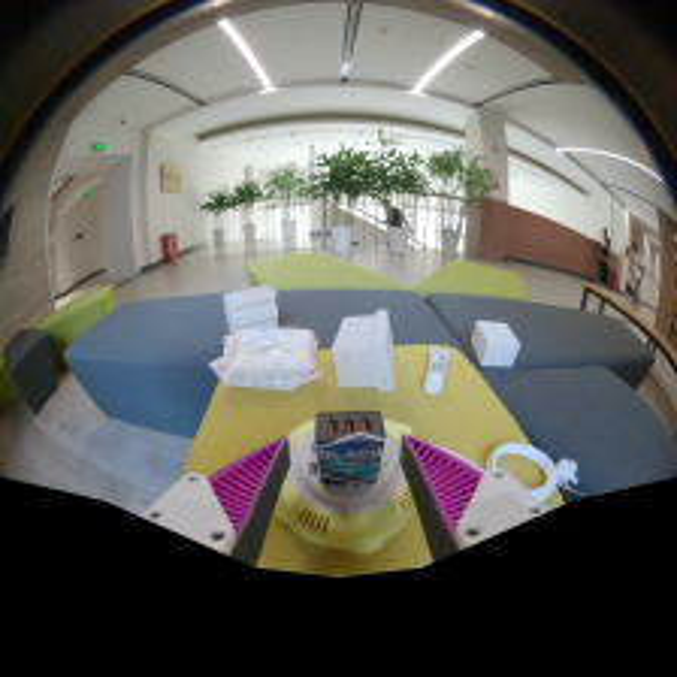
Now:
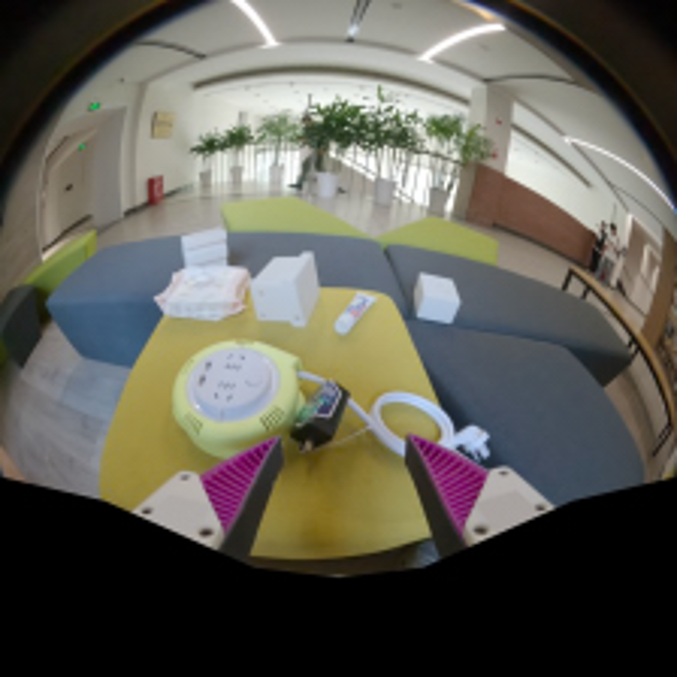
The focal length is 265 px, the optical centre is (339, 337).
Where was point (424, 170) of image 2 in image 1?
[433, 213]
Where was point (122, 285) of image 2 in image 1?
[154, 346]
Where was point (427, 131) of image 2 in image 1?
[431, 171]
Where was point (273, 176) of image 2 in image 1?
[286, 233]
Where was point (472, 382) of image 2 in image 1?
[545, 419]
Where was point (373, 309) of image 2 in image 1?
[451, 364]
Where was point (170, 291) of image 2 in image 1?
[229, 357]
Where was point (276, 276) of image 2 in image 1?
[361, 339]
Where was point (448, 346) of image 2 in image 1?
[517, 389]
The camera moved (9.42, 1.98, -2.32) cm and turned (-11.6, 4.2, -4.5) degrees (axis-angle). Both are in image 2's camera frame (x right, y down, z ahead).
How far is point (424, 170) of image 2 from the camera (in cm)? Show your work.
In image 1: (433, 213)
Lens distortion: too large to triangulate
Depth ≈ 389.5 cm
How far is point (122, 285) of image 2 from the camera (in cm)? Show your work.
In image 1: (154, 346)
Lens distortion: too large to triangulate
Depth ≈ 54.1 cm
